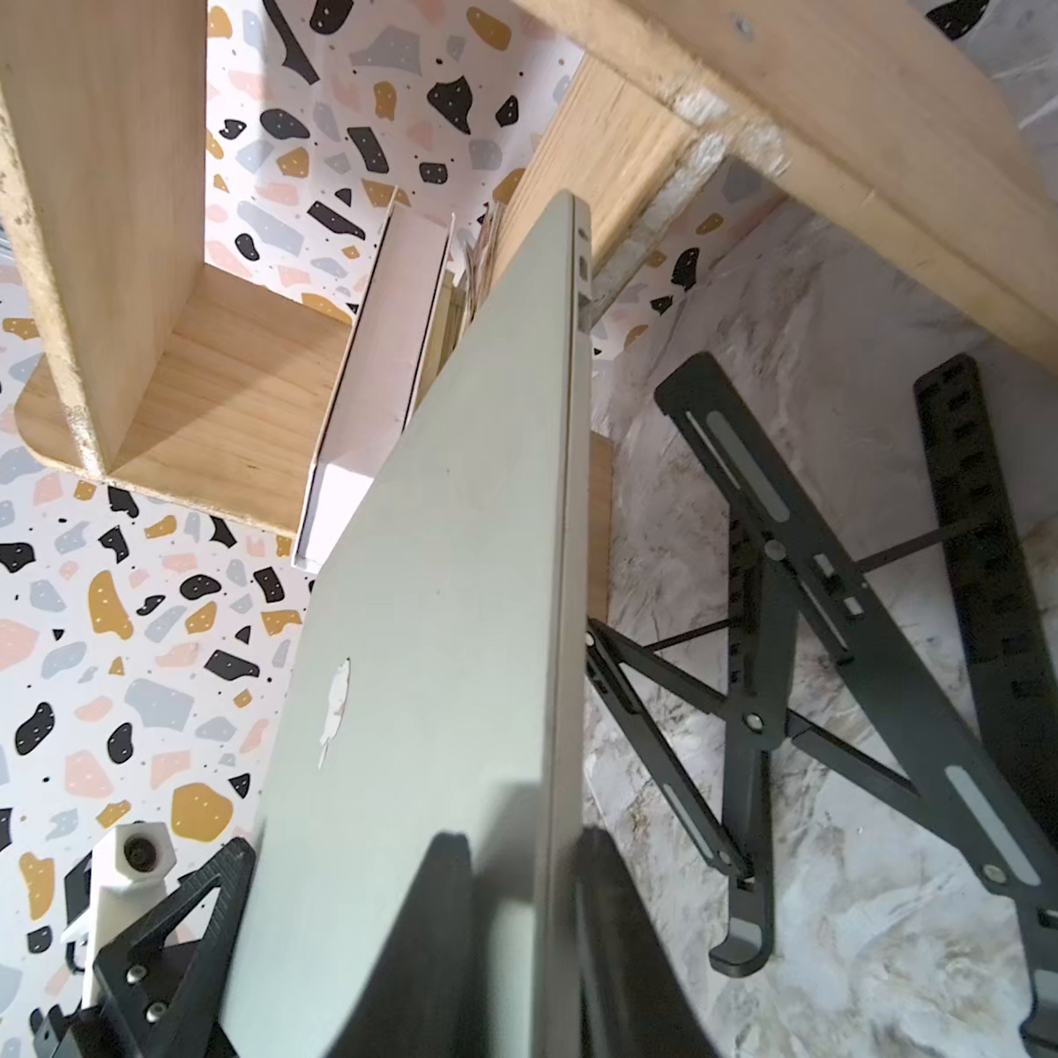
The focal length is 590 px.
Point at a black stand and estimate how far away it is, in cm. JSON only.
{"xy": [990, 791], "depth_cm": 20.6}
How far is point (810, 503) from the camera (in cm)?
21.0
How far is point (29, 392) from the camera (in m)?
0.410
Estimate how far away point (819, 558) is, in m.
0.220
